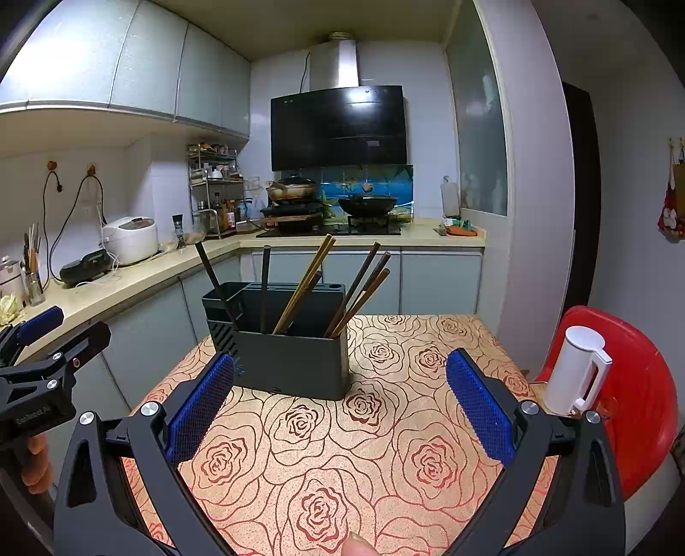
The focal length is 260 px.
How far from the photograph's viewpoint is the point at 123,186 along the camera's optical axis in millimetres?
1033

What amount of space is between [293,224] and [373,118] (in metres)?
0.803

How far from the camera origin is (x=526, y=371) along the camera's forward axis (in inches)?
36.04

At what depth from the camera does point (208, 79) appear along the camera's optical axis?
1060 mm

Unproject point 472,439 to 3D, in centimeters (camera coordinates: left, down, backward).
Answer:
(-17.4, 20.9, -26.9)

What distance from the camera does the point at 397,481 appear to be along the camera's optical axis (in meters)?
0.230

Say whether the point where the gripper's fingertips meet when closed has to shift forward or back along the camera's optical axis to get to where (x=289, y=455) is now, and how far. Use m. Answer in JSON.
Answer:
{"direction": "forward", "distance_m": 0.144}

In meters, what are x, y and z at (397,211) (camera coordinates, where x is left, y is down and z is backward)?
(-0.363, -0.445, -1.621)

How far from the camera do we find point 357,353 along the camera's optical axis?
1.626ft

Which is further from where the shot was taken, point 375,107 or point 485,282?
point 375,107

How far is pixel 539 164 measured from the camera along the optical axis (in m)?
0.669

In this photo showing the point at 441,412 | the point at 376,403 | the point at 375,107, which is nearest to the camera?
the point at 441,412

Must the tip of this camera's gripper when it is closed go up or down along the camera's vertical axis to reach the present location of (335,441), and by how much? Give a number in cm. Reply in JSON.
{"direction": "down", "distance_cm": 17.2}

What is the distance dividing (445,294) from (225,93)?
1762 mm

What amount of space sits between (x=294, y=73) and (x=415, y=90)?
836mm

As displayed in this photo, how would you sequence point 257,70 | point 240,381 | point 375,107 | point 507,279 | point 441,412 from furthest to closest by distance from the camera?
1. point 257,70
2. point 375,107
3. point 507,279
4. point 240,381
5. point 441,412

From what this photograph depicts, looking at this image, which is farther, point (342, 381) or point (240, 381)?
point (240, 381)

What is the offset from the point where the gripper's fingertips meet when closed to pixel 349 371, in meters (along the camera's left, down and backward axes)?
(-0.015, 0.123, -0.314)

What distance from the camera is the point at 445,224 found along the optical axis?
4.765ft

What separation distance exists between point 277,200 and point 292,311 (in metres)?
1.196

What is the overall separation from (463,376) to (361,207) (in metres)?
1.243

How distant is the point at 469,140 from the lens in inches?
45.46

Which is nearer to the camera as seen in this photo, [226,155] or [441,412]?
[441,412]

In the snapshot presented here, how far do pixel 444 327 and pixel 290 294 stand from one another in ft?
1.232

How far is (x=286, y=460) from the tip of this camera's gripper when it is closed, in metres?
0.239

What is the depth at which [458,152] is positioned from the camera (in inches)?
55.82

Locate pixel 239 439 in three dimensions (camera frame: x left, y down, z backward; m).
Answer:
(0.137, 0.216, -0.292)
